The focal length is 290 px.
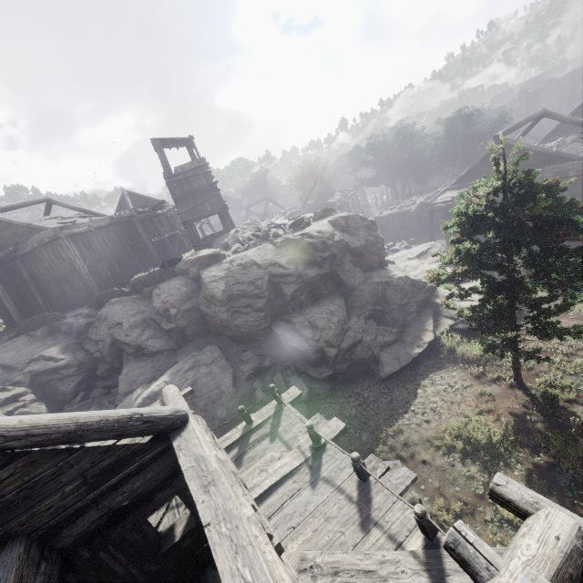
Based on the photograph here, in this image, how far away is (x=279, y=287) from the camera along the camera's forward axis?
1498 cm

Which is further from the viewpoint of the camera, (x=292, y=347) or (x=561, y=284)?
(x=292, y=347)

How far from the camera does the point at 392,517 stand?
17.8 feet

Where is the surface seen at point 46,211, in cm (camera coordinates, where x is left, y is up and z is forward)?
(2129, 691, 2528)

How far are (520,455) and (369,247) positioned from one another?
36.3 feet

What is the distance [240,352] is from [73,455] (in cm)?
1088

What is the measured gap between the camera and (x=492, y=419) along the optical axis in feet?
31.4

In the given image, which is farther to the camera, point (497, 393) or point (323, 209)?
point (323, 209)

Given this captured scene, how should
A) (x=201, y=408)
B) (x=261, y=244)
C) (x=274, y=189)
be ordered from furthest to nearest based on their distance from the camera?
(x=274, y=189) → (x=261, y=244) → (x=201, y=408)

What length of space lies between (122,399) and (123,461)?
12.6 meters

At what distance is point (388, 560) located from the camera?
4781 mm

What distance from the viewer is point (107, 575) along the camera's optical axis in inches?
192

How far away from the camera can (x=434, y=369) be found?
12461 mm

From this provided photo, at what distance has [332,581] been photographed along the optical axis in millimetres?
4738

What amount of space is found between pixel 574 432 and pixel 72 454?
1229 cm

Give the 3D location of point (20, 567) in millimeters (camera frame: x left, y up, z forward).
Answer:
(3405, -3473, 3662)

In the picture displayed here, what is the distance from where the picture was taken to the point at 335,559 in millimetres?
4980

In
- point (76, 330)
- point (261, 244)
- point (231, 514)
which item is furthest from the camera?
point (76, 330)

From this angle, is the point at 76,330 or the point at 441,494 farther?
the point at 76,330

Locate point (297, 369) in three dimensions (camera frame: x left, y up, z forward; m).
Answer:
(-0.27, -3.60, 13.48)

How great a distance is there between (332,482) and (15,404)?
17.1 metres

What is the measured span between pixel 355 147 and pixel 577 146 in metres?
32.1

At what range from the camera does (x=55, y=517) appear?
4188 millimetres
